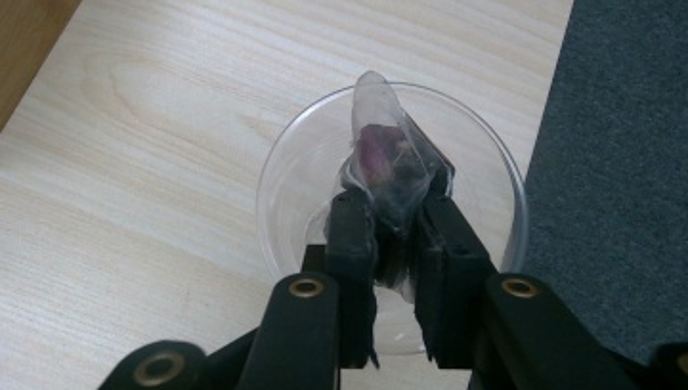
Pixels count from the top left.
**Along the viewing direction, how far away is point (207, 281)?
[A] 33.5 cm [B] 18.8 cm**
[B] 18.8 cm

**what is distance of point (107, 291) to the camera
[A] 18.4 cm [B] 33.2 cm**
[A] 18.4 cm

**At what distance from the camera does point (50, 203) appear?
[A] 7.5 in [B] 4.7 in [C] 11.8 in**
[A] 7.5 in

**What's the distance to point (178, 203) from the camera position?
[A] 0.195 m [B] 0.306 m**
[A] 0.195 m

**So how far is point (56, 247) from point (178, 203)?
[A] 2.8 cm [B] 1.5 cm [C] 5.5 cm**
[C] 5.5 cm

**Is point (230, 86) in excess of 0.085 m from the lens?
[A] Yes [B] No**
[A] Yes

